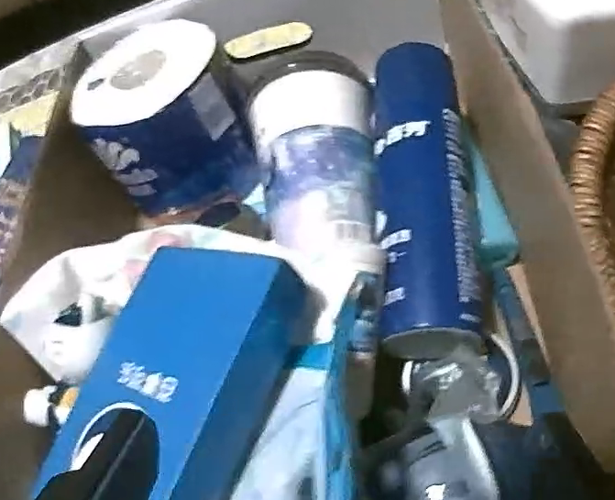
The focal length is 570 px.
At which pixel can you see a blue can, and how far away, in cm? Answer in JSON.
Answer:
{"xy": [428, 211], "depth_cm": 25.5}

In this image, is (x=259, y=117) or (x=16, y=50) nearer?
(x=259, y=117)

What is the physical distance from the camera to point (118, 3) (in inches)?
40.66

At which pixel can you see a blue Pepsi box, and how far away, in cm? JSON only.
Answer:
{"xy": [171, 413], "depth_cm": 18.5}

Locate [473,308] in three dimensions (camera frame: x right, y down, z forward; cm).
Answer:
(7.2, 2.6, 23.8)

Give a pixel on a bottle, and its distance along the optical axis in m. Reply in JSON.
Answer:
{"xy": [318, 165], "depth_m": 0.290}

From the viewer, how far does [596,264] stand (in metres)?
0.18

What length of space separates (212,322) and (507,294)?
0.547 ft

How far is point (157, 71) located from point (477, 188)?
199mm

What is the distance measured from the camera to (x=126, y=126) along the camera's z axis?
11.74 inches

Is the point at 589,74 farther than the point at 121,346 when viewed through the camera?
Yes

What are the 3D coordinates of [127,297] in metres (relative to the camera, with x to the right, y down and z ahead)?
(-0.084, 0.022, 0.255)

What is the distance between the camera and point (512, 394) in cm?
25.5

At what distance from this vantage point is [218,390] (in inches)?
7.08

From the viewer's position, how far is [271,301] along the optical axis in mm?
195

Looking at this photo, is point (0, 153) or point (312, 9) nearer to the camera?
point (312, 9)

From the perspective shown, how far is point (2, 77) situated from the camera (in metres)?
0.62

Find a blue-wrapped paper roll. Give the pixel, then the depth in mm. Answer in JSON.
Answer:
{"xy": [162, 119], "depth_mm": 299}

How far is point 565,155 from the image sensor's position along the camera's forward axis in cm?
32.7

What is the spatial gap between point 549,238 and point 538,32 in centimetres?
15.2

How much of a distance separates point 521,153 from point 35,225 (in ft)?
0.82
